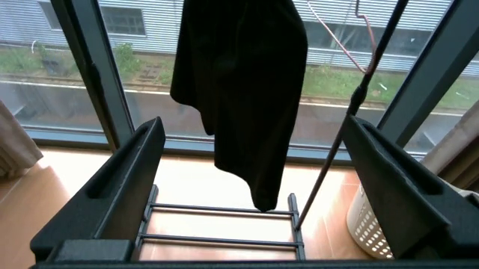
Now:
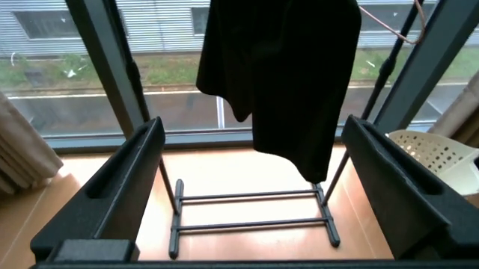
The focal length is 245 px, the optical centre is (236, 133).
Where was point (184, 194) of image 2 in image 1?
[156, 201]
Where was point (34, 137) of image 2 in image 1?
[14, 127]
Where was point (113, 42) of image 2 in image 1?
[100, 41]
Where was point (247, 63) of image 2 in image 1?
[210, 76]
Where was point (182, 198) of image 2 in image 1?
[154, 204]
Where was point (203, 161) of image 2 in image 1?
[183, 169]
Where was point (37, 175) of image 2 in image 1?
[14, 165]
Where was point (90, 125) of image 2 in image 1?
[76, 120]
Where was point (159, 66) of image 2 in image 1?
[145, 69]
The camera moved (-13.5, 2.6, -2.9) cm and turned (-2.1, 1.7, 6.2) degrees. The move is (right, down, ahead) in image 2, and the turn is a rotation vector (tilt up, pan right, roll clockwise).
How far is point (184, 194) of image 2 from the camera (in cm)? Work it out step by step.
Same point in image 1: (156, 201)
Lens distortion: small
Corrected for the turn = (156, 201) rotated by (2.1, -1.7, -6.2) degrees = (156, 201)
Parallax in x = 156 - 184 = -28 px
Pixels from centre = 156 - 236 = -80 px
Depth = (focal length * move right - pixels from centre * move ahead) / parallax = (245 * (-13.5) - (-80) * (-2.9)) / (-28) = (-3307.5 - 232) / (-28) = -3539.5 / (-28) = 126.4 cm
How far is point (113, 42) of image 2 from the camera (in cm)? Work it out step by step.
Same point in image 1: (100, 41)
Lens distortion: small
Corrected for the turn = (100, 41) rotated by (2.1, -1.7, -6.2) degrees = (78, 45)
Parallax in x = 78 - 113 = -35 px
Pixels from centre = 78 - 236 = -158 px
Depth = (focal length * move right - pixels from centre * move ahead) / parallax = (245 * (-13.5) - (-158) * (-2.9)) / (-35) = (-3307.5 - 458.2) / (-35) = -3765.7 / (-35) = 107.6 cm
